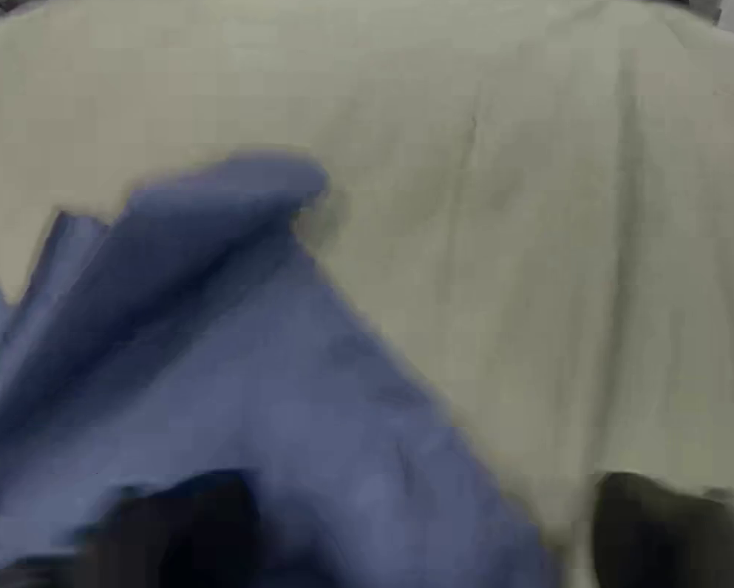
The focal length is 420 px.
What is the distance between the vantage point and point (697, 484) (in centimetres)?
10.0

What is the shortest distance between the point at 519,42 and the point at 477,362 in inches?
11.27

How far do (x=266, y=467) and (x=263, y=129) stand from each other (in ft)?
0.578

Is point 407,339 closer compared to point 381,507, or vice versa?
point 381,507

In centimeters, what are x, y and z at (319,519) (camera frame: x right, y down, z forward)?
(-1.3, 5.7, 9.8)

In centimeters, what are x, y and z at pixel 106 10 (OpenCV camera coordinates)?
(-39.1, -39.3, 44.3)

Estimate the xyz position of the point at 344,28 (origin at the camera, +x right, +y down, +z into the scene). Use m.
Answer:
(-0.025, -0.216, 0.302)

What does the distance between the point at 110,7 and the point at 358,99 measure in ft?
1.718

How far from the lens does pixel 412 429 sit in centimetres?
11.8

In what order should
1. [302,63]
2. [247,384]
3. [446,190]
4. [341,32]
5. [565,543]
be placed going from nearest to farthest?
[565,543]
[247,384]
[446,190]
[302,63]
[341,32]

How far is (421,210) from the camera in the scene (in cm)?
17.4

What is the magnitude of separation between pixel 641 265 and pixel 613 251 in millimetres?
14

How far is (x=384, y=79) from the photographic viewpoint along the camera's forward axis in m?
0.244

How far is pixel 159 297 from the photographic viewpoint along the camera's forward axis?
13.7 centimetres

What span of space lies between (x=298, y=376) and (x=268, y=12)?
367 mm

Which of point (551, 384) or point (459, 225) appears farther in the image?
point (459, 225)

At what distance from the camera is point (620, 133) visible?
0.209 metres

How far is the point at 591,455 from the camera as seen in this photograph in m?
0.111

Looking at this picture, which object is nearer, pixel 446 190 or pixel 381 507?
pixel 381 507

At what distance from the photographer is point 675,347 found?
5.08 inches

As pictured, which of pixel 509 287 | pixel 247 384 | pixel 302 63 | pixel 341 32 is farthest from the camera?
pixel 341 32

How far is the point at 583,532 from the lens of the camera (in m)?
0.095
